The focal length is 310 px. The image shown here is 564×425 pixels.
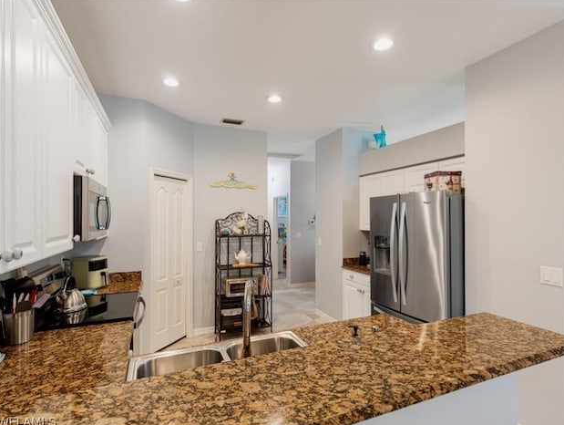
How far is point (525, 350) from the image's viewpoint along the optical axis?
3.46ft

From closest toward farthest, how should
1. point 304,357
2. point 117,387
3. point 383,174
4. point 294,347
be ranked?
point 117,387
point 304,357
point 294,347
point 383,174

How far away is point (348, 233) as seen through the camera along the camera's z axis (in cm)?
423

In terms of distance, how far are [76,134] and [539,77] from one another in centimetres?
296

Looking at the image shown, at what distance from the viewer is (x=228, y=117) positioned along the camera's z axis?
3.73m

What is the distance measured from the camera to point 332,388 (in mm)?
827

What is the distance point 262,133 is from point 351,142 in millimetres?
1238

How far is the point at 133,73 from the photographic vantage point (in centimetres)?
256

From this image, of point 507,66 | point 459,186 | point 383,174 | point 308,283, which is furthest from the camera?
point 308,283

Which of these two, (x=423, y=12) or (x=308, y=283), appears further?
(x=308, y=283)

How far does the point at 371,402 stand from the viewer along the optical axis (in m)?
0.76

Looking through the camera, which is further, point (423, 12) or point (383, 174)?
point (383, 174)

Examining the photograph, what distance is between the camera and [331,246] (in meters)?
4.47

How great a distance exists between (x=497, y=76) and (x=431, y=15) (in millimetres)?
842

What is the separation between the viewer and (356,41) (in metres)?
2.13

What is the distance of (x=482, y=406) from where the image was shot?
1117 mm

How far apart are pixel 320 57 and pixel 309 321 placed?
3.52 metres

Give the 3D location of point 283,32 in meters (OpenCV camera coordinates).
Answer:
(0.01, -1.18, 2.03)

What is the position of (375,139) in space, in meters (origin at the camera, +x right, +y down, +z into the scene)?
(1.28, -0.98, 4.22)

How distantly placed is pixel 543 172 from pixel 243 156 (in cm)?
319

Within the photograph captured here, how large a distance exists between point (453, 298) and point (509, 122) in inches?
54.0

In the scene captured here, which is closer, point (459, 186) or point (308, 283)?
point (459, 186)

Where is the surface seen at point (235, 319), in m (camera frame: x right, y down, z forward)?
(-0.58, 1.34, 3.84)
